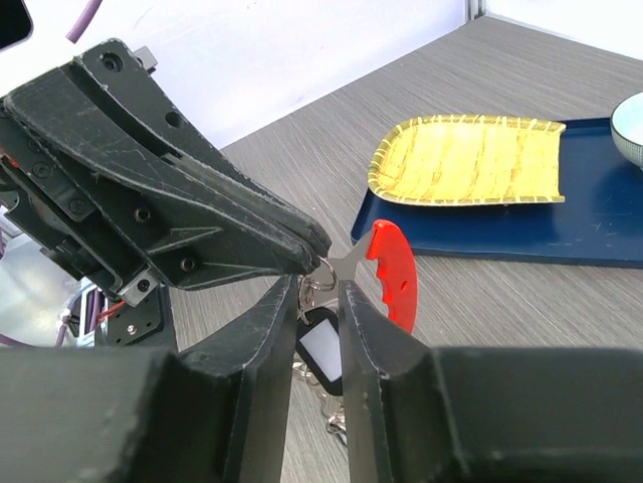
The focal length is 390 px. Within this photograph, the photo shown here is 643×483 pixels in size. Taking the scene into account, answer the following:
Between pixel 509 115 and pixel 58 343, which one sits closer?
pixel 58 343

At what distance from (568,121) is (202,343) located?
526 millimetres

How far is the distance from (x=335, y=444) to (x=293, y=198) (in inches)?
12.77

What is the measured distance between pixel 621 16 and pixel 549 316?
49.2 centimetres

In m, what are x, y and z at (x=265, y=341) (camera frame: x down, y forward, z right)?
(0.022, 0.086, -0.013)

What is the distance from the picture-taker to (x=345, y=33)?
722 mm

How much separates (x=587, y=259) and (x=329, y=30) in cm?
57.9

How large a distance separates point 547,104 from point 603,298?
0.30m

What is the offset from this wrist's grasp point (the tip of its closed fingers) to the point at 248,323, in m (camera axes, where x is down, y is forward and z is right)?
(0.003, -0.051, -0.016)

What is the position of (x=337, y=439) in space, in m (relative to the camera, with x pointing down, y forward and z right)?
(0.164, 0.323, 0.012)

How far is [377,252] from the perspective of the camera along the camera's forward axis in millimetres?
177

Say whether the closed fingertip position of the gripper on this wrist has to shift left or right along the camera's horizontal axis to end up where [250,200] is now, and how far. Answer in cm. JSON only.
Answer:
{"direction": "left", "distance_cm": 2.4}

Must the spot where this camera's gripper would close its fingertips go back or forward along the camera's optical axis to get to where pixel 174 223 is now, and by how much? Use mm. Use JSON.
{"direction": "forward", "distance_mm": 20}

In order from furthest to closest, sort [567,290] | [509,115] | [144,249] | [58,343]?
[509,115]
[58,343]
[567,290]
[144,249]

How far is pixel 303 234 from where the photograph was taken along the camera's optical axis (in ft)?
0.46

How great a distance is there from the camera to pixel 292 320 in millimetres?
132

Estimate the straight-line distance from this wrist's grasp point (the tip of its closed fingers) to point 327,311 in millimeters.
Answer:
15

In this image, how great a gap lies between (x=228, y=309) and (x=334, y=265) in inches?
13.05

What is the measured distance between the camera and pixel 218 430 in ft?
0.17

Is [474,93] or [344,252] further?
[474,93]

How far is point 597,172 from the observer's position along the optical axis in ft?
1.39

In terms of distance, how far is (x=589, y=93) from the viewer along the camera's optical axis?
1.680ft

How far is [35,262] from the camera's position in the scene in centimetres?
64.1

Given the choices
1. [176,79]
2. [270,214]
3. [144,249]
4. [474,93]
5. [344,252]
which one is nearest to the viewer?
[270,214]

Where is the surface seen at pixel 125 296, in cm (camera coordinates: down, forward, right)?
(2.5, 17.8, -9.0)

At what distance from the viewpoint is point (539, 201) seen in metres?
0.38

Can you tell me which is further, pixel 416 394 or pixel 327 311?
pixel 327 311
